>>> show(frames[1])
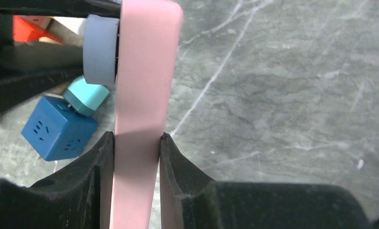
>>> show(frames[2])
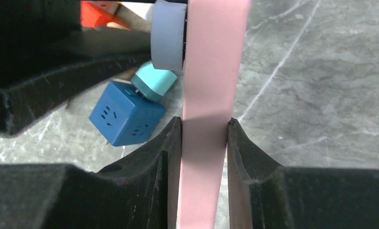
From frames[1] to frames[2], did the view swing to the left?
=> yes
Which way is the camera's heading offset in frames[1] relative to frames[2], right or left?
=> right
